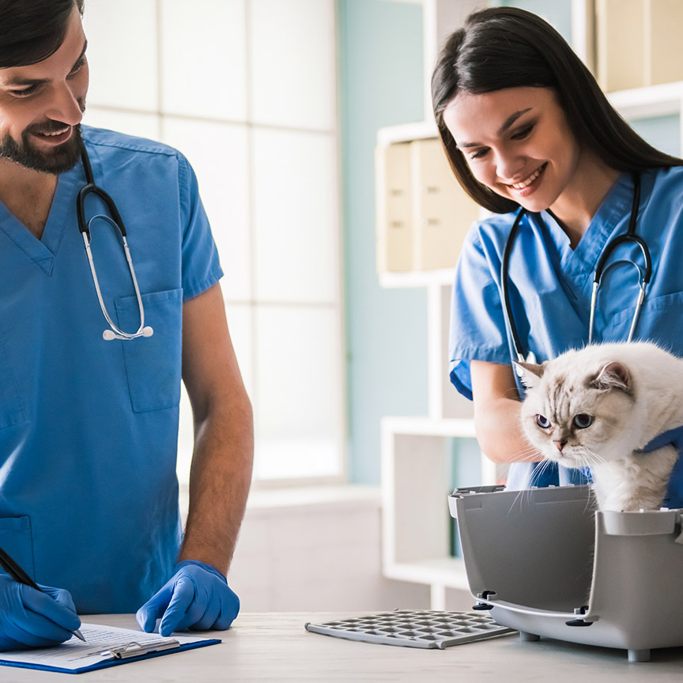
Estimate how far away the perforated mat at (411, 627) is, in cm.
122.5
